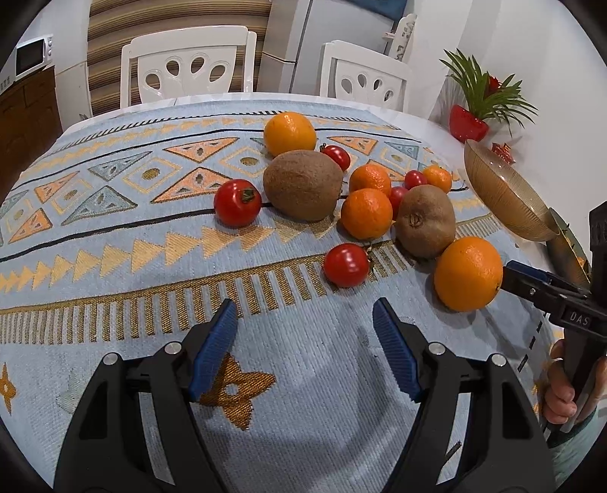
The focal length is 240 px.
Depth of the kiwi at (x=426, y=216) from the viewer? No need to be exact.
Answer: Roughly 160 mm
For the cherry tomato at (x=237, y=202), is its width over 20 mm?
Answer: Yes
